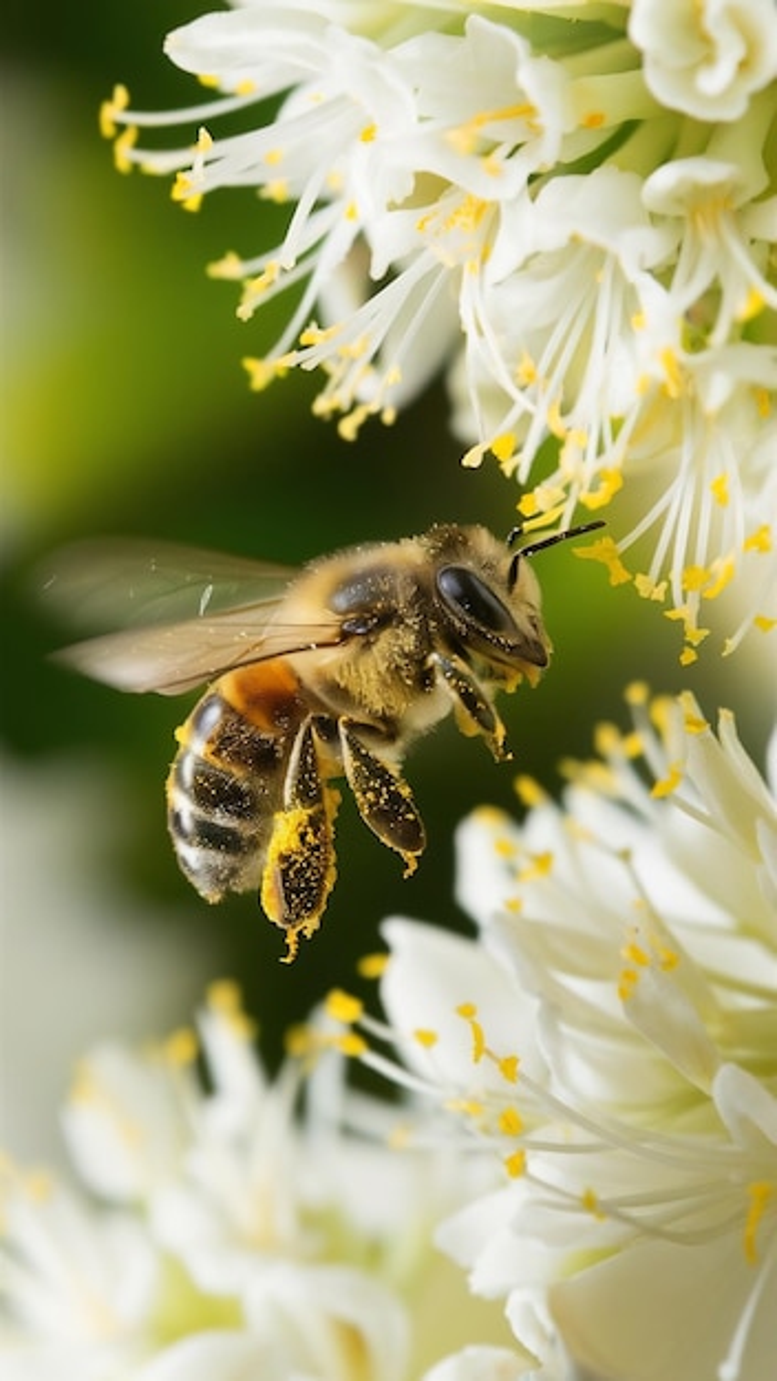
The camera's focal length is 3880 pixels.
The bee at [312, 687] has a depth from the camera of 99 mm.
